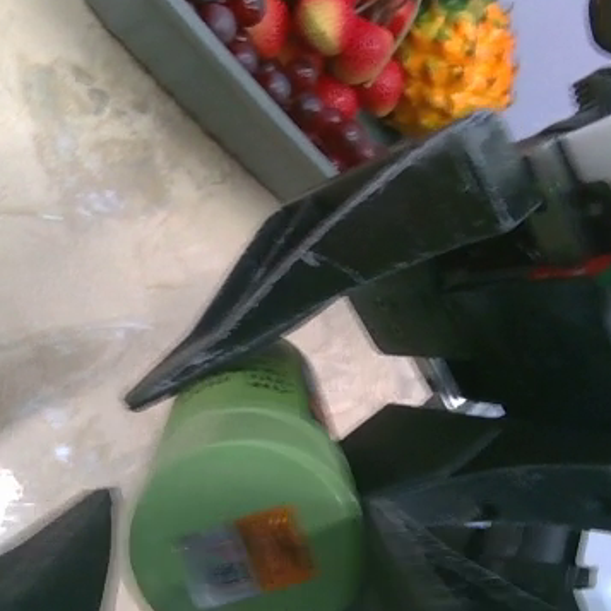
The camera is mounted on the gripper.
**How far does the arm still need to advance before the fingertips are even with the fruit tray at (201,93)?
Options: 49.5 cm | 27.7 cm | 15.5 cm**
27.7 cm

**lateral delta fingertips to the cap at (247,536)**
Right: 0.3 cm

**Test item: indicate whether the fruit tray at (201,93) is located left or right of the gripper.
Options: right | left**
left

